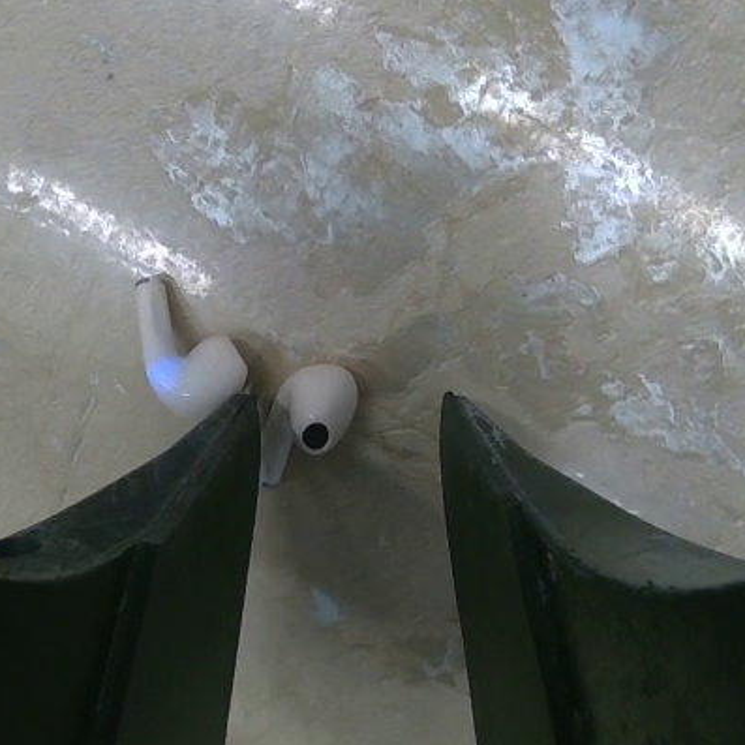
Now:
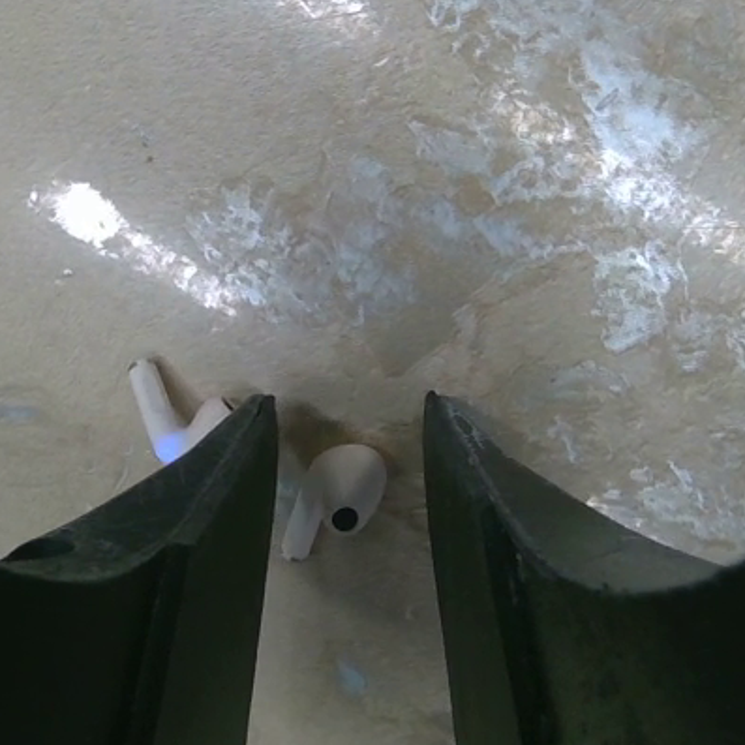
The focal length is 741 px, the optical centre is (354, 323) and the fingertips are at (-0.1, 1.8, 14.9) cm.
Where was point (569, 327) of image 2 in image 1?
[540, 240]
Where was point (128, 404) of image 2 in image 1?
[94, 332]
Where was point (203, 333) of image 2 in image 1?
[169, 255]
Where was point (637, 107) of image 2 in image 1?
[605, 14]
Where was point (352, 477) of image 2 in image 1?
[322, 397]
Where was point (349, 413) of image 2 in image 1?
[320, 334]
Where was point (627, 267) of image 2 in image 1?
[597, 177]
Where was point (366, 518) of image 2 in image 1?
[338, 436]
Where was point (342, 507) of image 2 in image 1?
[312, 423]
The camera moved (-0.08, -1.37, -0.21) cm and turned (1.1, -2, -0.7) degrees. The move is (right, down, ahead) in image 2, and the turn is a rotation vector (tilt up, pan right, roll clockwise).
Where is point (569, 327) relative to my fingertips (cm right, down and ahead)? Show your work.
Same point in image 1: (540, 240)
Lens distortion: small
With the camera's turn undone = (540, 240) rotated by (-1.1, 2, 0.7) degrees = (568, 256)
Disparity in y = 256 − 327 = -71 px
Pixels from centre = 256 − 323 = -67 px
Depth = (focal length × move down − pixels from centre × move ahead) / disparity = (741 × (-1.37) − (-67) × (-0.21)) / (-71) = (-1015.17 − 14.07) / (-71) = -1029.24 / (-71) = 14.5 cm
Right of the camera = (x − centre x) × depth / focal length = (569 − 354) × 14.5 / 741 = 4.2 cm
Down from the camera = (y − centre y) × depth / focal length = (327 − 323) × 14.5 / 741 = 0.1 cm
Offset = (right, down, depth) − fingertips = (4.2, 0.1, 14.5) − (-0.1, 1.8, 14.9) = (4.3, -1.7, -0.4) cm
Between the fingers? maybe
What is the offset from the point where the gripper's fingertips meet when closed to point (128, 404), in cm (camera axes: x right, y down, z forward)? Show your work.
Same point in image 1: (94, 332)
Lens distortion: small
With the camera's turn undone = (94, 332) rotated by (-1.1, 2, 0.7) degrees = (122, 343)
Disparity in y = 343 − 404 = -61 px
Pixels from centre = 343 − 323 = 20 px
Depth = (focal length × move down − pixels from centre × move ahead) / disparity = (741 × (-1.37) − 20 × (-0.21)) / (-61) = (-1015.17 − (-4.2)) / (-61) = -1010.97 / (-61) = 16.6 cm
Right of the camera = (x − centre x) × depth / focal length = (128 − 354) × 16.6 / 741 = -5.1 cm
Down from the camera = (y − centre y) × depth / focal length = (404 − 323) × 16.6 / 741 = 1.8 cm
Offset = (right, down, depth) − fingertips = (-5.1, 1.8, 16.6) − (-0.1, 1.8, 14.9) = (-5.0, 0.0, 1.7) cm
Between the fingers? maybe
